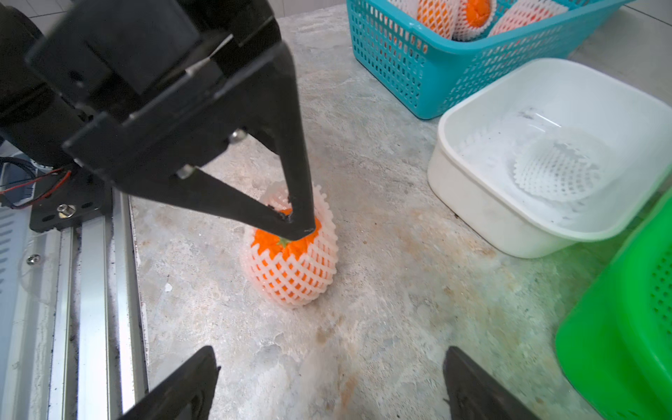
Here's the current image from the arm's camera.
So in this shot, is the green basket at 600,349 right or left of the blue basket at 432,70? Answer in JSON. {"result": "right"}
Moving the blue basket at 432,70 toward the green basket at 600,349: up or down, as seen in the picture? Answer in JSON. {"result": "down"}
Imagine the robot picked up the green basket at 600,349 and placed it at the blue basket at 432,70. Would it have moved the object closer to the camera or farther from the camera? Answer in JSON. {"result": "farther"}
